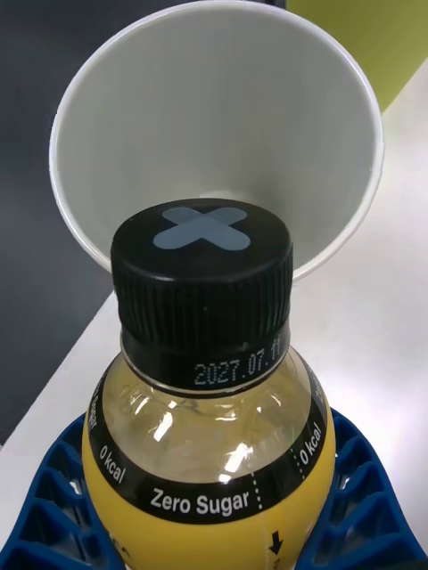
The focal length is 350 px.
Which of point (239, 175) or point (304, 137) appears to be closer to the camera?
point (304, 137)

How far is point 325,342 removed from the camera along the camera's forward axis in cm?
40.9

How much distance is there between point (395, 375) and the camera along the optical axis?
396mm

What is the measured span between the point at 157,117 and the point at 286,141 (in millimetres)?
119

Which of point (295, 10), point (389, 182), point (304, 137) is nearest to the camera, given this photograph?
point (304, 137)

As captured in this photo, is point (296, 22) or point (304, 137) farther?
point (304, 137)

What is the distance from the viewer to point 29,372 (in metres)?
0.418

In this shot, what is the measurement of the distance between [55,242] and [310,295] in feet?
1.108

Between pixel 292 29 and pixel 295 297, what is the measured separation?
0.269 m

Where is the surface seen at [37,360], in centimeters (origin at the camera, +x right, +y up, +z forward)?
(-21.2, -8.9, 42.1)

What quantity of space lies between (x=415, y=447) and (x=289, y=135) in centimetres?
35.3

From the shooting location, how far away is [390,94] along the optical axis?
42.2 centimetres

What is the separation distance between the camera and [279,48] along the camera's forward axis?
248 millimetres

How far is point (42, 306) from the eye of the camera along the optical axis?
1.444 feet

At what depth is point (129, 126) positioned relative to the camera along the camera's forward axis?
28.9 cm

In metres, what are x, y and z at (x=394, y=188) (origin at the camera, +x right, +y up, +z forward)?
(0.231, 0.125, 0.442)

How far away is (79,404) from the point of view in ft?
1.324

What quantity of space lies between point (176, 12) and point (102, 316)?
312mm

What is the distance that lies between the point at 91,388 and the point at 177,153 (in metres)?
0.282

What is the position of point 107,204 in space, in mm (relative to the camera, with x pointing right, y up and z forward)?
(-86, 68, 286)

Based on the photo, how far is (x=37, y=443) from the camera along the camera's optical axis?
39.7 centimetres

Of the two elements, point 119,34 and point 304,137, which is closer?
point 119,34

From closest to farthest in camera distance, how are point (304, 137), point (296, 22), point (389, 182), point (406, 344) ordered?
point (296, 22)
point (304, 137)
point (406, 344)
point (389, 182)
